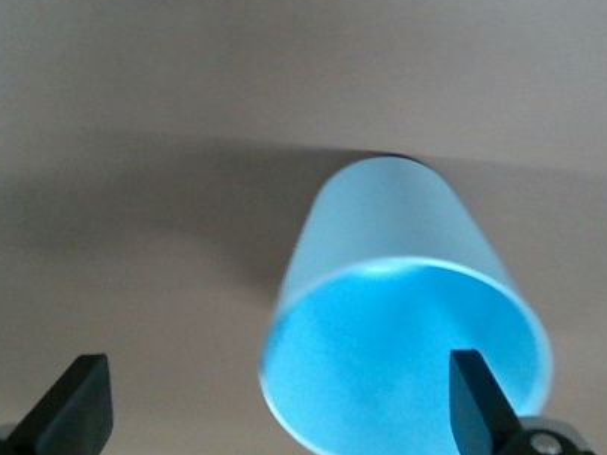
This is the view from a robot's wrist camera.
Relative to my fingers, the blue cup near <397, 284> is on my right.
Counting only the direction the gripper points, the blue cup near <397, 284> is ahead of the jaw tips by 2.7in.
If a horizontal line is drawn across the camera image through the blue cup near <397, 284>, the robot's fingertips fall below it.
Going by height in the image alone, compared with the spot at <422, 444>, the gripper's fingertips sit higher.
